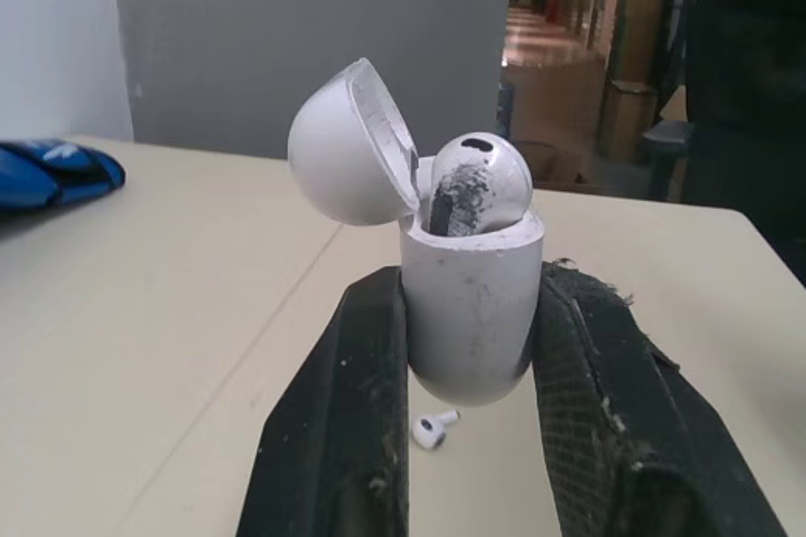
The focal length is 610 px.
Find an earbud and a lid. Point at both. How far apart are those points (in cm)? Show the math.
Earbud: pixel (483, 181), depth ≈ 8.2 cm
Lid: pixel (350, 147), depth ≈ 7.8 cm
Difference across the image ≈ 1.8 cm
Depth difference = 8.2 - 7.8 = 0.4 cm
Distance = √(difference across the image² + depth difference²) = √(1.8² + 0.4²) = 1.8 cm
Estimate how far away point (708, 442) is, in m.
0.061
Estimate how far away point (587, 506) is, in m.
0.066
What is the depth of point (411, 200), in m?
0.083
